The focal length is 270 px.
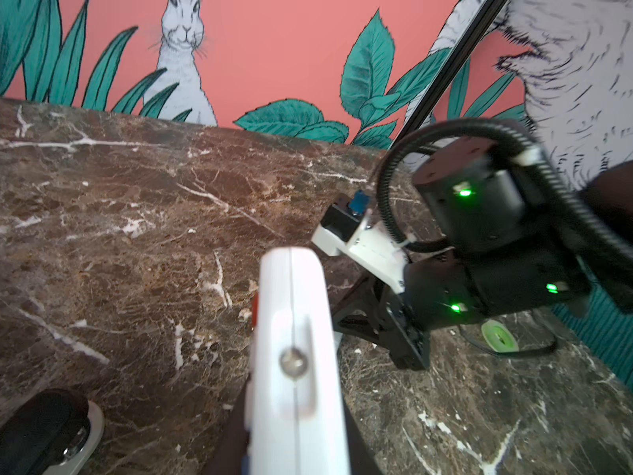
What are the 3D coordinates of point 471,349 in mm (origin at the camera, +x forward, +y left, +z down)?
(411, -218, 149)

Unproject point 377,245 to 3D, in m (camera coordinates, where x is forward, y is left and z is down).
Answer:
(0.259, -0.056, 0.007)

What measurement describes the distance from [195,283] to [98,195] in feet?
0.521

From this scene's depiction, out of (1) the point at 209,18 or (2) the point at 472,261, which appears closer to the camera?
(2) the point at 472,261

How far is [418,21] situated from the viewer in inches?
24.61

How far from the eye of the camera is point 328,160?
1.999 ft

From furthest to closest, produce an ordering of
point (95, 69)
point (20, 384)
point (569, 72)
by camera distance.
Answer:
point (569, 72) > point (95, 69) > point (20, 384)

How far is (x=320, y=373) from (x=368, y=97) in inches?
29.55

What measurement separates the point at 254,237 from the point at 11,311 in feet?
0.786

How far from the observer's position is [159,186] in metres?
0.342

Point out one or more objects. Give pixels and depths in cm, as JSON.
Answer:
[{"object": "remote", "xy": [28, 436], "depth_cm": 12.3}]

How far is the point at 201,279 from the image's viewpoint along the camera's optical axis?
0.286m

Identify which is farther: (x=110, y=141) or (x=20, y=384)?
(x=110, y=141)

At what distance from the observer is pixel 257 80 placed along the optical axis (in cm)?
52.4

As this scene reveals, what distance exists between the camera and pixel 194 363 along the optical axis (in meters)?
0.232

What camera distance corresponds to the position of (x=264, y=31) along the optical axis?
18.57 inches

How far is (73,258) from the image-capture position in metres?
0.237

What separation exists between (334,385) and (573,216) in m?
0.173
